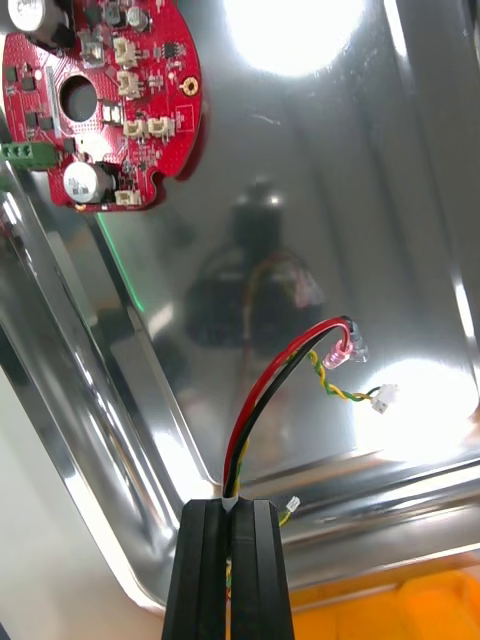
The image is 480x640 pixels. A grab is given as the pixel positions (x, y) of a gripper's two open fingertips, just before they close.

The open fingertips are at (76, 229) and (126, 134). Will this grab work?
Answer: Yes

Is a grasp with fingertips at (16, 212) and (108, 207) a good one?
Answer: No

